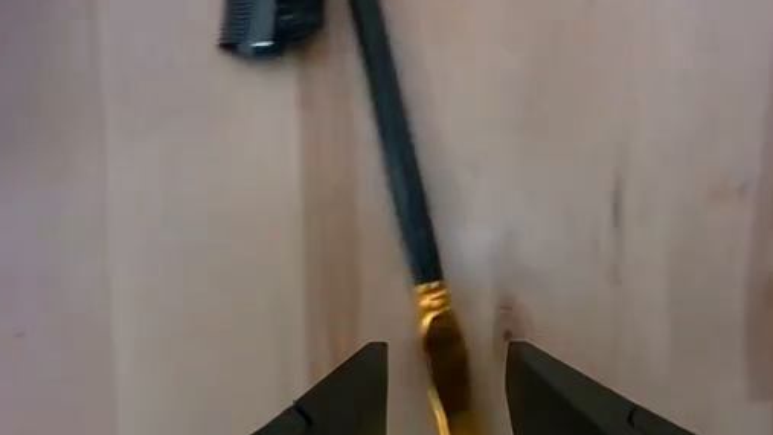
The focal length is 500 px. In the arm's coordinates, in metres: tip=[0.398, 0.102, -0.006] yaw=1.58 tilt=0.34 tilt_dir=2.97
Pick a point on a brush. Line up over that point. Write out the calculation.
Brush: pixel (444, 348)
Going straight down, the gripper lands at: (449, 356)
Gap right in the picture ≈ -0.001 m
Gap up in the picture ≈ 0.002 m
Picture right, in the arm's axes = (cos(yaw), sin(yaw)) = (cos(1.58), sin(1.58)) = (-0.009, 1.000)
Picture up, in the arm's axes = (-sin(yaw), cos(yaw)) = (-1.000, -0.009)
Move = gap right × picture right + gap up × picture up = -0.001 × (-0.009, 1.000) + 0.002 × (-1.000, -0.009) = (-0.002, -0.001) m
New position = tip + move = (0.398, 0.102) + (-0.002, -0.001) = (0.396, 0.101) m
Length of the move = √((-0.002)² + (-0.001)²) = 0.002 m
Lined up before moving (within 0.02 m)? 0.002 < 0.02, so yes
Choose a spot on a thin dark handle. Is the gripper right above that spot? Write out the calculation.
Thin dark handle: pixel (400, 162)
Going straight down, the gripper lands at: (449, 356)
Gap right in the picture ≈ -0.011 m
Gap up in the picture ≈ 0.044 m
Picture right, in the arm's axes = (cos(yaw), sin(yaw)) = (cos(1.58), sin(1.58)) = (-0.009, 1.000)
Picture up, in the arm's axes = (-sin(yaw), cos(yaw)) = (-1.000, -0.009)
Move = gap right × picture right + gap up × picture up = -0.011 × (-0.009, 1.000) + 0.044 × (-1.000, -0.009) = (-0.044, -0.011) m
New position = tip + move = (0.398, 0.102) + (-0.044, -0.011) = (0.354, 0.091) m
Length of the move = √((-0.044)² + (-0.011)²) = 0.045 m
Lined up (within 0.02 m)? 0.045 ≥ 0.02, so no
